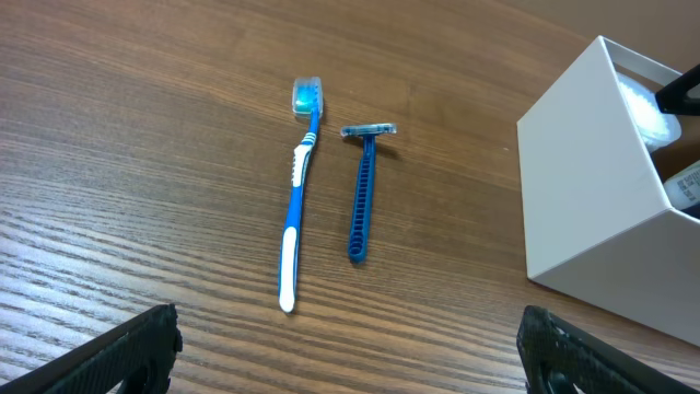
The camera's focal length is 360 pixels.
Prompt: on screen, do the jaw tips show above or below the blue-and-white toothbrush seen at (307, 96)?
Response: below

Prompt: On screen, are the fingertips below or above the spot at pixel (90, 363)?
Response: above

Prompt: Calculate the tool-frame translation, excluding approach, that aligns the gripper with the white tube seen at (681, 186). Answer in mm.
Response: right 297 millimeters and down 57 millimeters

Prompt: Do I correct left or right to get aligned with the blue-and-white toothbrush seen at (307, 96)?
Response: left

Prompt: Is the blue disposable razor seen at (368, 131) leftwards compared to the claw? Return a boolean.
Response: false

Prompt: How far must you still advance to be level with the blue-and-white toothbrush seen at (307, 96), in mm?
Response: 217 millimeters

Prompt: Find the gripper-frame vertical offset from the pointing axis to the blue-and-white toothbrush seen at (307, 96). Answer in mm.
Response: up 20 millimeters

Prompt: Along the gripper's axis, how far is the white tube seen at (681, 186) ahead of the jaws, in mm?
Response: 218 millimeters

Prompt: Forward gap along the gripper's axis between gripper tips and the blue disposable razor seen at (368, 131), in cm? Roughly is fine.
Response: 20 centimeters

